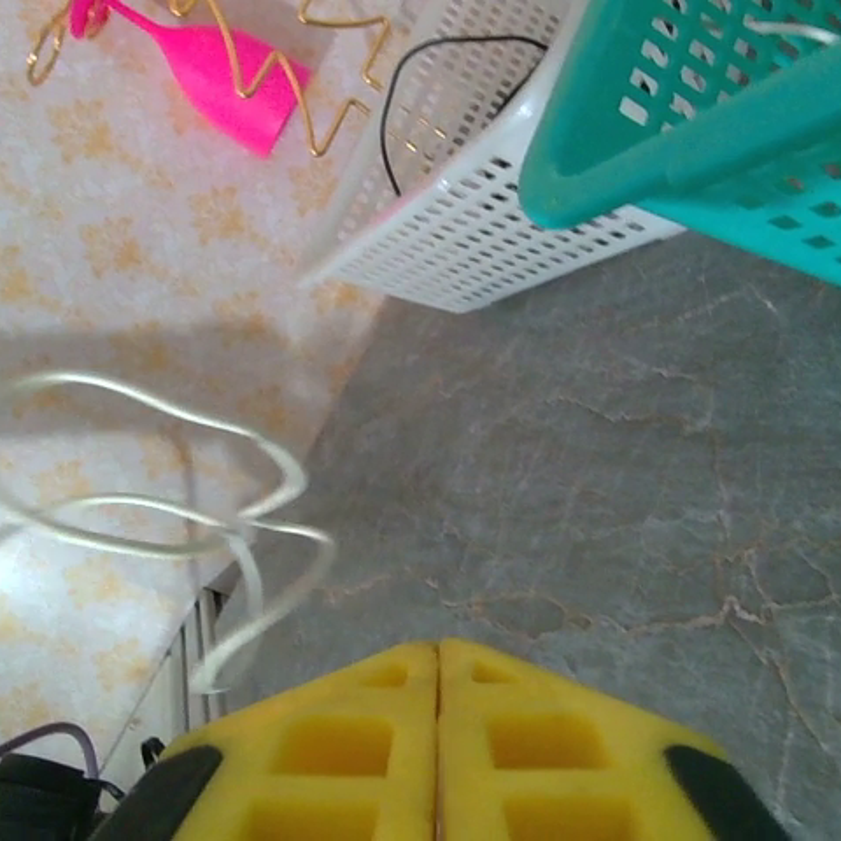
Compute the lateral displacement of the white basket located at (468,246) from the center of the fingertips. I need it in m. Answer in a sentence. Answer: The left-right offset of the white basket located at (468,246) with respect to the end effector is 0.013 m to the right.
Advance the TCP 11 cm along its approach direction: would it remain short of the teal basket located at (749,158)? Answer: nope
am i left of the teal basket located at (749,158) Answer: yep
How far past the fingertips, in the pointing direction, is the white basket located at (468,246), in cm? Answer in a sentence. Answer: Measured along the approach axis, the fingertips are short of the white basket located at (468,246) by 25.5 cm.
